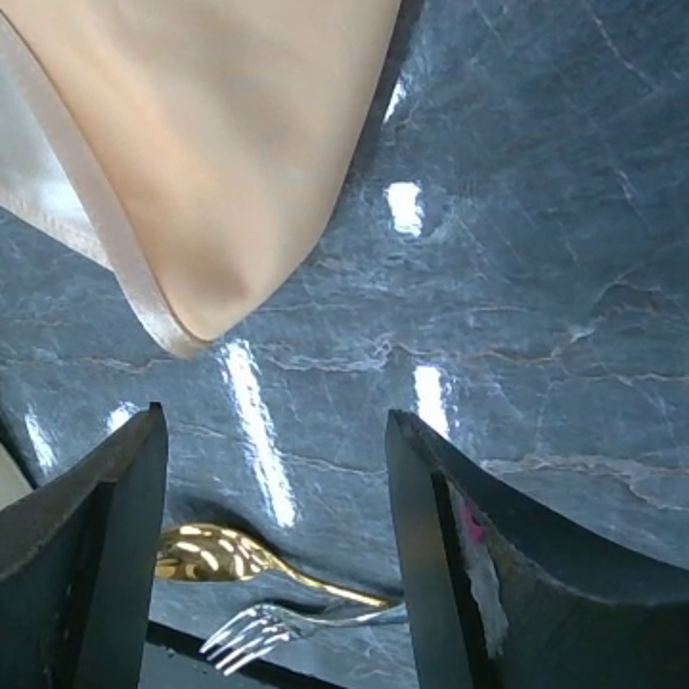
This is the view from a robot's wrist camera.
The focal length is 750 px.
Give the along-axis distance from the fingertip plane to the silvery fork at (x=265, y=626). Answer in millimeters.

22 millimeters

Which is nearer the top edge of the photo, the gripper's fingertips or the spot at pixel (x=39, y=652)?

the gripper's fingertips

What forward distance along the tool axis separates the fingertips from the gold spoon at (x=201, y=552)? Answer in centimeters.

3.2 centimeters

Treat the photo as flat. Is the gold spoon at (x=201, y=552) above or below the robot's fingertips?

below

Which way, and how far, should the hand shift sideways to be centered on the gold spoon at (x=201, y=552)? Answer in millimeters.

left: 28 millimeters

